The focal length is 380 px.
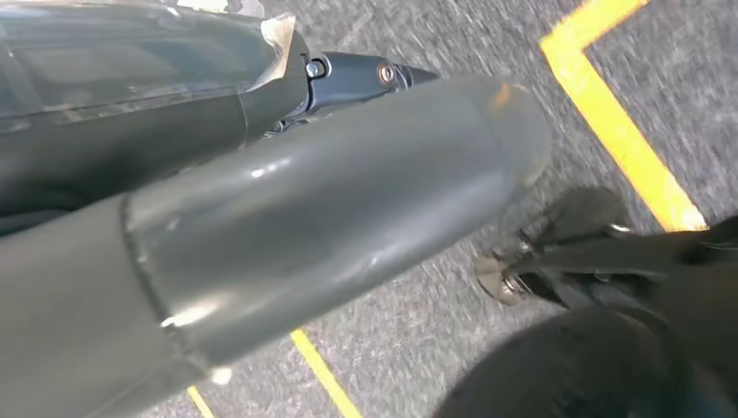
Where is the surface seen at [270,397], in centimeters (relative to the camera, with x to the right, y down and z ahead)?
(-20.0, 37.0, 74.4)

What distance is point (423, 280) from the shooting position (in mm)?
535

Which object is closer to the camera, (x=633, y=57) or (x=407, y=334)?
(x=633, y=57)

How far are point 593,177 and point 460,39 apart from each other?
0.710ft

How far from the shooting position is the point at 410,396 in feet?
1.95

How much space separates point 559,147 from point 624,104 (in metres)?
0.07

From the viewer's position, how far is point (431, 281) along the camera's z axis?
52.9 centimetres

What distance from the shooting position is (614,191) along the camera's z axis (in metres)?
0.41

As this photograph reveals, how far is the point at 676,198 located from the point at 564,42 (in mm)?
199

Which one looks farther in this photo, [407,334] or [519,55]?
[407,334]

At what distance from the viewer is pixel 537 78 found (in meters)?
0.41

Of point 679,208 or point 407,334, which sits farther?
point 407,334

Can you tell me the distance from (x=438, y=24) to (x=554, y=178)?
226 mm

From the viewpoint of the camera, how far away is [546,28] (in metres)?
0.40

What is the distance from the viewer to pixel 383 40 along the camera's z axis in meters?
0.47

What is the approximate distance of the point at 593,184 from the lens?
1.355 ft

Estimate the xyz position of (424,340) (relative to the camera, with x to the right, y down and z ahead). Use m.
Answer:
(0.080, 0.192, 0.559)

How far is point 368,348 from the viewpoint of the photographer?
0.61m

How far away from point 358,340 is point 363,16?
48.0cm

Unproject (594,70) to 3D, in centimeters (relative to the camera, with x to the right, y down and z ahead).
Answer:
(23.4, -14.7, 38.6)

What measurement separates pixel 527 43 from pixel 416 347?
0.43 metres
